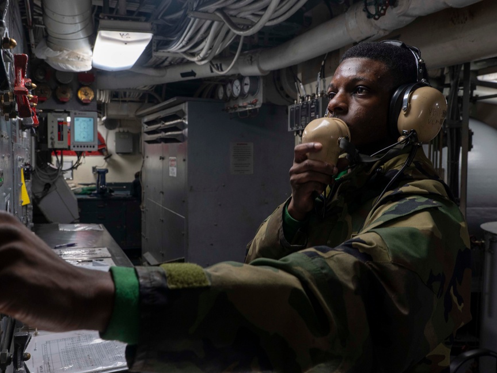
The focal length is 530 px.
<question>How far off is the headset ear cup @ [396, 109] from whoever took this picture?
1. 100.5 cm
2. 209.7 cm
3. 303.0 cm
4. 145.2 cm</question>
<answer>1</answer>
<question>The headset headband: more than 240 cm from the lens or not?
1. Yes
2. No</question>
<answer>2</answer>
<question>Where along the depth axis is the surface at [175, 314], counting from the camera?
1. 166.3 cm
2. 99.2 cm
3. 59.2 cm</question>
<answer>3</answer>
